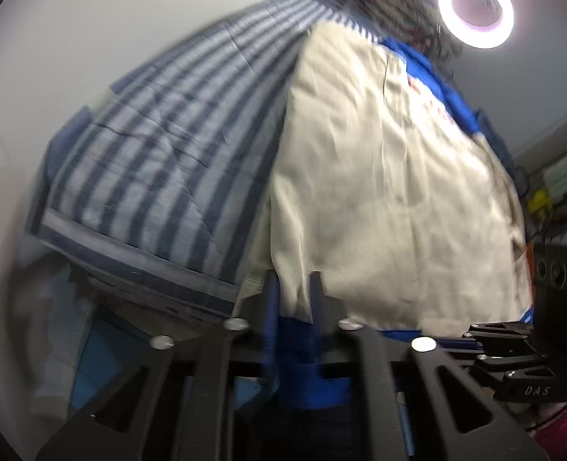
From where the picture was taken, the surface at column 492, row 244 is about 33.9 cm away.
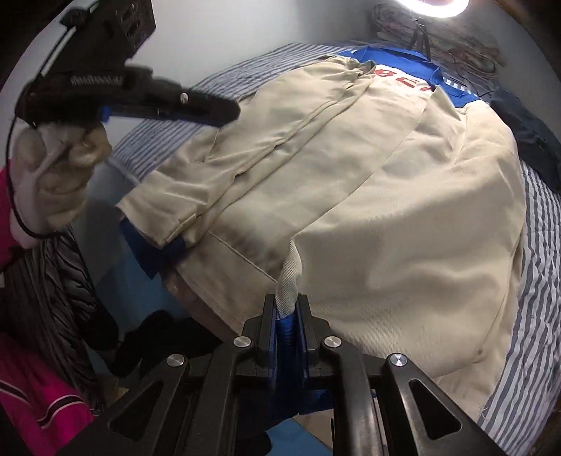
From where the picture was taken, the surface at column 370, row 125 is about 21.4 cm away.
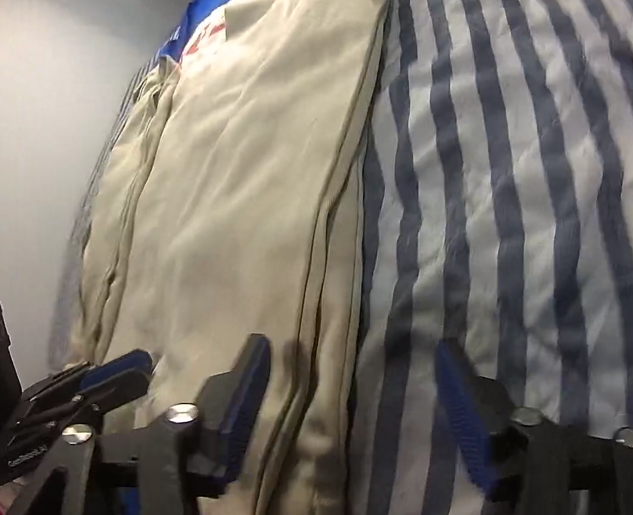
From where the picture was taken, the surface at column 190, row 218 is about 25.3 cm away.
